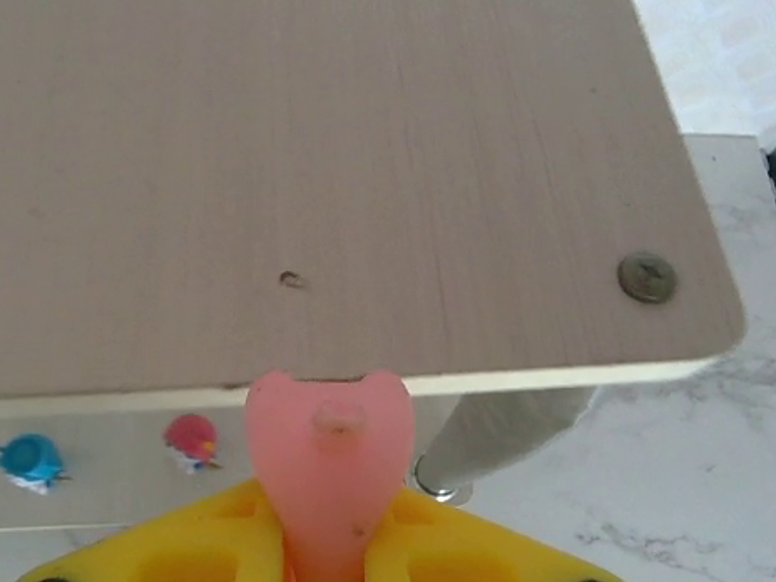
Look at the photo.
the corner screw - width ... 0.013 m.
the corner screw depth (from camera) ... 0.143 m.
